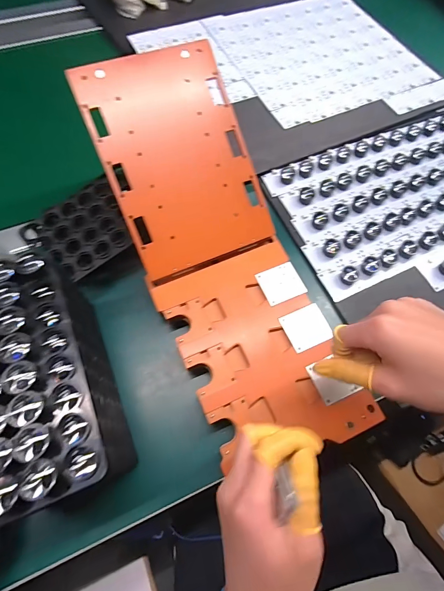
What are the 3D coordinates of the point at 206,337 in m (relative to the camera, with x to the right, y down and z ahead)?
(-0.017, 0.047, 0.356)

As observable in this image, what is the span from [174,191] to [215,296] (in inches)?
5.02

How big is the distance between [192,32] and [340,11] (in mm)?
305

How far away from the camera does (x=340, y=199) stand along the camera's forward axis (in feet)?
1.54

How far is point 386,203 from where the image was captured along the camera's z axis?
467mm

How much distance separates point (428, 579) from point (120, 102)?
0.68 metres

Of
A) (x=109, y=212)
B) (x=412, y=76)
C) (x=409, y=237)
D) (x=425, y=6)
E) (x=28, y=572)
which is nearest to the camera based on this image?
(x=28, y=572)

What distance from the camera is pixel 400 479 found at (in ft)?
2.67

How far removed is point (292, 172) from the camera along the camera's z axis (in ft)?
1.53

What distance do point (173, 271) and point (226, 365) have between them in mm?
121

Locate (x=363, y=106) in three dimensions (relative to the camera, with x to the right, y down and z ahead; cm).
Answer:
(23.6, -31.5, 53.8)

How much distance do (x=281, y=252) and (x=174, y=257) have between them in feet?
0.43

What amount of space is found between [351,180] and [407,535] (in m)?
0.51

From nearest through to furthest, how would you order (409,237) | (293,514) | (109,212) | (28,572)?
(293,514) < (28,572) < (109,212) < (409,237)

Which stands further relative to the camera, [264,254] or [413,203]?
[413,203]

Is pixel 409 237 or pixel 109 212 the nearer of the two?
pixel 109 212

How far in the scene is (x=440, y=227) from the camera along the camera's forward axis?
1.471 ft

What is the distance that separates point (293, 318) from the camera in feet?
1.20

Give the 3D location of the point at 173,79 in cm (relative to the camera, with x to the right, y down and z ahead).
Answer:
(-5.3, -23.9, 35.8)

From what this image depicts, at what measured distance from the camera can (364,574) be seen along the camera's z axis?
435 mm

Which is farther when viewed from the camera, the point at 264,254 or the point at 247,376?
the point at 264,254

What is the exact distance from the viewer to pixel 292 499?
0.22 metres

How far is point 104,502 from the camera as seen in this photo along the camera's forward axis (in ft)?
1.11
